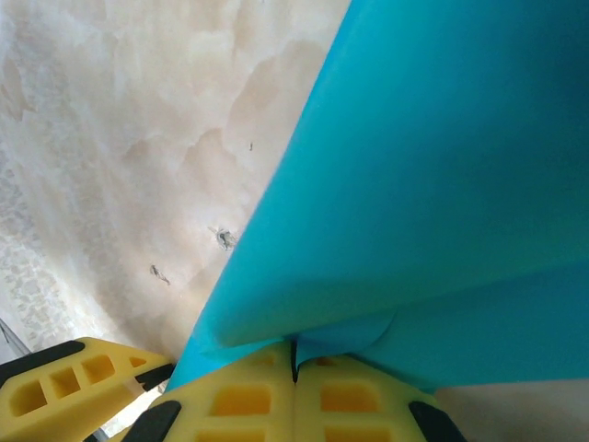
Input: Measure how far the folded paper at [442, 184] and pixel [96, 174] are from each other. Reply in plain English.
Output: Best guess: 0.140 meters.
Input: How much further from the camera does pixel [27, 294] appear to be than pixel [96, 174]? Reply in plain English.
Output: 0.207 meters, approximately.
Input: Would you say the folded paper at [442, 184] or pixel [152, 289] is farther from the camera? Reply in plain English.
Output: That would be pixel [152, 289].
